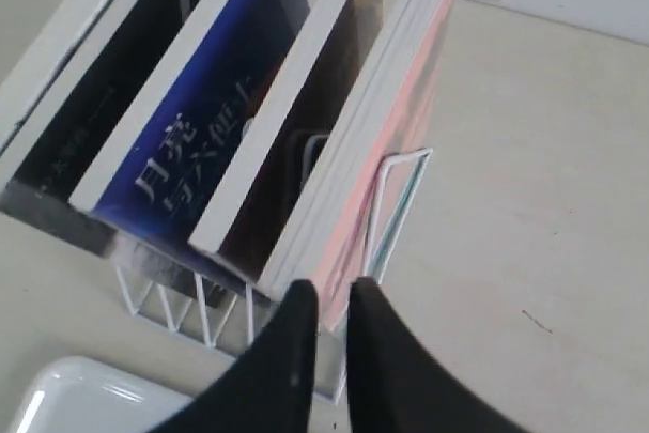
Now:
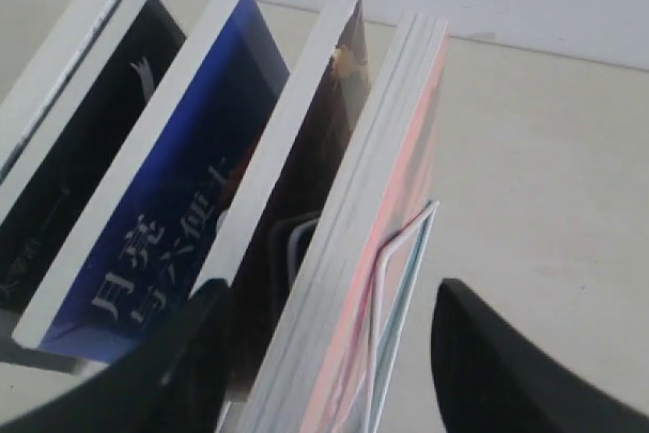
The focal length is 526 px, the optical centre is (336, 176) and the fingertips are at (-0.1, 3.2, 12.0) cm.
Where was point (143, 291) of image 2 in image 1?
[175, 182]
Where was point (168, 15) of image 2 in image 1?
out of view
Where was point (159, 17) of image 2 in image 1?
out of view
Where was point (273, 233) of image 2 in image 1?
[290, 142]
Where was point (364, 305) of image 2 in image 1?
[365, 205]
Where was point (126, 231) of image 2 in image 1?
[167, 125]
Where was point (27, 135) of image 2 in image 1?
[81, 36]
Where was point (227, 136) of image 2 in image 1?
[252, 58]
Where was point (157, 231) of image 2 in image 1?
[191, 131]
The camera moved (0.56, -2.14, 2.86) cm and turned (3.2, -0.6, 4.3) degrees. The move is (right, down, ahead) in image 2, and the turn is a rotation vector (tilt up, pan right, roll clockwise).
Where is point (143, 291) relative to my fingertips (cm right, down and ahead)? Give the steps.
In image 1: (175, 182)
Lens distortion: small
Corrected for the turn = (175, 182) rotated by (-3.2, 0.6, -4.3) degrees = (183, 223)
Disparity in y = 223 - 291 = -68 px
Pixels from centre = 223 - 176 = 47 px
Depth = (focal length · move down - pixels from centre · move ahead) / disparity = (526 · (-2.14) - 47 · 2.86) / (-68) = (-1125.64 - 134.42) / (-68) = -1260.06 / (-68) = 18.5 cm
Right of the camera = (x - centre x) · depth / focal length = (143 - 336) · 18.5 / 526 = -6.8 cm
Down from the camera = (y - centre y) · depth / focal length = (291 - 176) · 18.5 / 526 = 4.0 cm
Offset = (right, down, depth) - fingertips = (-6.8, 4.0, 18.5) - (-0.1, 3.2, 12.0) = (-6.7, 0.8, 6.5) cm
Is that point where the fingertips would close? no
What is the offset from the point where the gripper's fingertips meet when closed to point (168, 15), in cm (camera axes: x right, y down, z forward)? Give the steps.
In image 1: out of view, so can't triangulate
Depth ≈ 21.6 cm
Right of the camera = (x - centre x) · depth / focal length = (168 - 336) · 21.6 / 526 = -6.9 cm
Down from the camera = (y - centre y) · depth / focal length = (15 - 176) · 21.6 / 526 = -6.6 cm
Offset = (right, down, depth) - fingertips = (-6.9, -6.6, 21.6) - (-0.1, 3.2, 12.0) = (-6.8, -9.8, 9.6) cm
Is that point where the fingertips would close? no
